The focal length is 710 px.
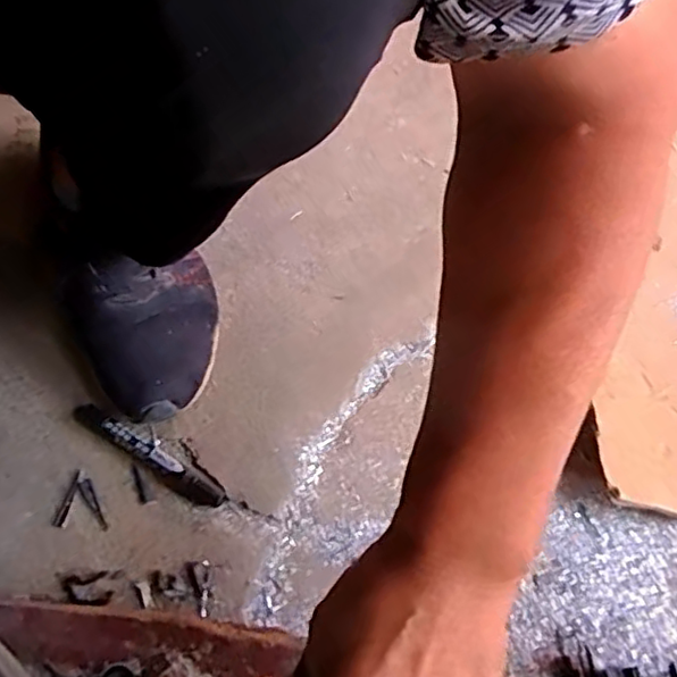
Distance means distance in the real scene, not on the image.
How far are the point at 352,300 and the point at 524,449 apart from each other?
1.021ft

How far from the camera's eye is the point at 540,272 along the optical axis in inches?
11.56

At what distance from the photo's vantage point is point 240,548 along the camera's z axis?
50.6cm

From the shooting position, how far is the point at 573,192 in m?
0.282

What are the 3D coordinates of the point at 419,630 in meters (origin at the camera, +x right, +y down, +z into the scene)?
(0.036, 0.129, 0.312)

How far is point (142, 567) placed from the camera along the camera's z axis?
495mm

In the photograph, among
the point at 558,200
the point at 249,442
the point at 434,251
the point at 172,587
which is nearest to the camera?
the point at 558,200

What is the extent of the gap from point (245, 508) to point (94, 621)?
5.02 inches

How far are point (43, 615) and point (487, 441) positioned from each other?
0.320 metres

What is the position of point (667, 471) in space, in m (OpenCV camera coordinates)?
(0.241, 0.098, 0.530)

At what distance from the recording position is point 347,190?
64.9 centimetres

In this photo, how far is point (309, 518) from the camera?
52.1cm

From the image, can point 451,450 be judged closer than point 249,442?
Yes

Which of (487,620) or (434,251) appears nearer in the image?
(487,620)

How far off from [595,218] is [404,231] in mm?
356

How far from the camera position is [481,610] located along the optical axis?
32.4 cm

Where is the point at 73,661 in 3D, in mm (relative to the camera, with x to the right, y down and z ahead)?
(-169, 206, 441)

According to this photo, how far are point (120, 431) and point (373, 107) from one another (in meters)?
0.390

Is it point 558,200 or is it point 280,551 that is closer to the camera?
point 558,200

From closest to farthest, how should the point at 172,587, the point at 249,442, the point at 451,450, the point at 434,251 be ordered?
the point at 451,450, the point at 172,587, the point at 249,442, the point at 434,251

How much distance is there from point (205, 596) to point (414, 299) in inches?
11.47

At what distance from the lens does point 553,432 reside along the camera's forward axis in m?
0.310

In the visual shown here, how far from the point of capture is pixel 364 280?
2.004 feet
